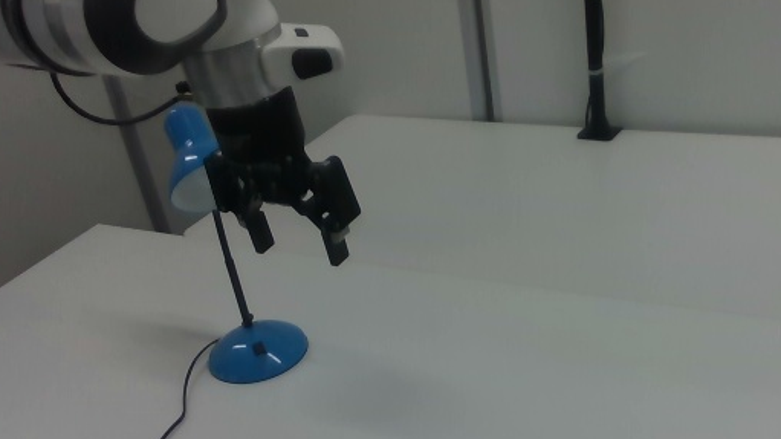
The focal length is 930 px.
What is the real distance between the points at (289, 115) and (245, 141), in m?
0.044
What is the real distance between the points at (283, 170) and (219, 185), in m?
0.089
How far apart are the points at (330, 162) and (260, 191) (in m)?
0.086
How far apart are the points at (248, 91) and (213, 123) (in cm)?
5.5
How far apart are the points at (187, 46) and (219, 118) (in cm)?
10.2
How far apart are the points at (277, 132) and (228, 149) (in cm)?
4.6
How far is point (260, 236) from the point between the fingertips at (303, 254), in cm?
4.8
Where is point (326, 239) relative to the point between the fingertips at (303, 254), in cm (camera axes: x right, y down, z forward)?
2.9, -1.0, -4.7
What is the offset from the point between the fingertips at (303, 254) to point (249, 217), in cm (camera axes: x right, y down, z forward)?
-5.0, -3.5, -0.5
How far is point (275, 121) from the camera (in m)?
0.779
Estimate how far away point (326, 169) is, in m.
0.795
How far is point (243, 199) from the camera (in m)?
0.855
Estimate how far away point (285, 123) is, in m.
0.787
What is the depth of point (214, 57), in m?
0.730
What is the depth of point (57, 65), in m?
0.695
